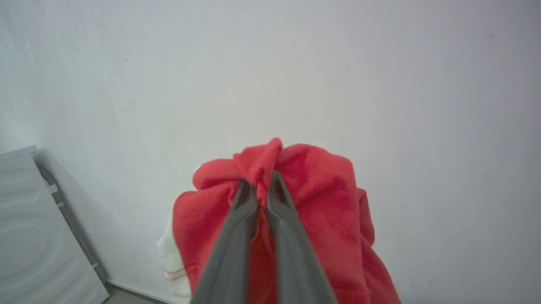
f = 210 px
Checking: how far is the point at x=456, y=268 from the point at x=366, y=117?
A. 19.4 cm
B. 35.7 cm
B.

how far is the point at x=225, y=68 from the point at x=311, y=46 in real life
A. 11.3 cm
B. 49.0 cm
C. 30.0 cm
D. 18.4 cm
D.

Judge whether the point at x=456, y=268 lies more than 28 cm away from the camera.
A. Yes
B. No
A.

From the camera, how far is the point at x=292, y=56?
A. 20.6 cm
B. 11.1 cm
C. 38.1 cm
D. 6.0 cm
C.

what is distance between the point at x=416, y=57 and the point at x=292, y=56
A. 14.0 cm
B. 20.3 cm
B.

